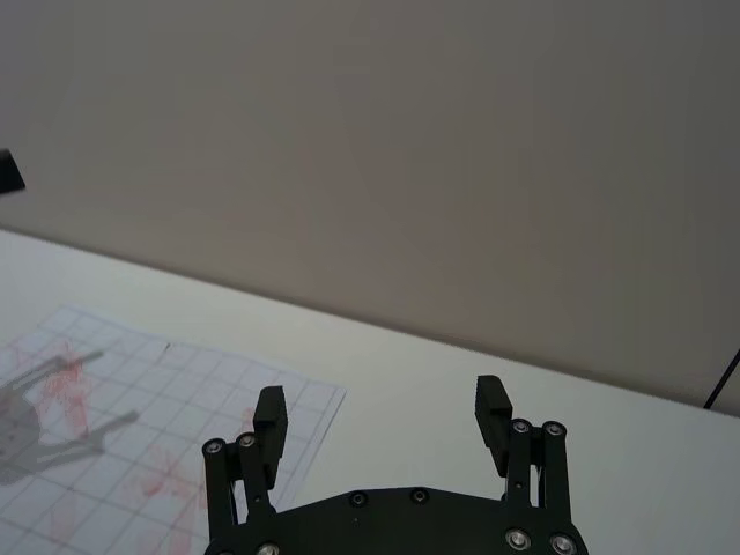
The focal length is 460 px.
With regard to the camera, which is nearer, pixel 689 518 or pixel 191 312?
pixel 689 518

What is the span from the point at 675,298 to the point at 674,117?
0.147 metres

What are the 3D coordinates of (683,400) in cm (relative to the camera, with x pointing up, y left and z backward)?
(-11.2, -28.3, -40.9)

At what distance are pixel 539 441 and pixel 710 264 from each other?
0.960ft

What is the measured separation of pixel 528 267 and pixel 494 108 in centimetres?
13.5

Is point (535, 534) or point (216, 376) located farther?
point (216, 376)

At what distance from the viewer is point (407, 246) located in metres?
0.405

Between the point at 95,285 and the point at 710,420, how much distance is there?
568 millimetres

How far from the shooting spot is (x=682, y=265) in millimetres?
353

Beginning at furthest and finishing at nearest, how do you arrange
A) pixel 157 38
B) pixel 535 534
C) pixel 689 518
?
pixel 157 38 → pixel 689 518 → pixel 535 534

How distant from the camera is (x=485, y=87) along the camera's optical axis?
0.327 metres

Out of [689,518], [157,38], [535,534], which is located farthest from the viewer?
[157,38]

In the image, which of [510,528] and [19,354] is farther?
[19,354]

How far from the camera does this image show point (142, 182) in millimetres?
443

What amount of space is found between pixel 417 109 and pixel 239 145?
16.0cm

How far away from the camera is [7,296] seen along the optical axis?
0.419 m

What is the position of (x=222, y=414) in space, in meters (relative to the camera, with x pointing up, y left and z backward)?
(-0.102, 0.112, -0.339)

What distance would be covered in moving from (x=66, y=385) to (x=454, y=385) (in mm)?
307

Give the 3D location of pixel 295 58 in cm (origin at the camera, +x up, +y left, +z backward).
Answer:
(17.1, 6.0, -35.2)

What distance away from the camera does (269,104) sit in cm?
37.4

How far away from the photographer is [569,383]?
393mm

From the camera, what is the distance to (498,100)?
0.329 meters

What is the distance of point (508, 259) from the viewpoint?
1.271ft
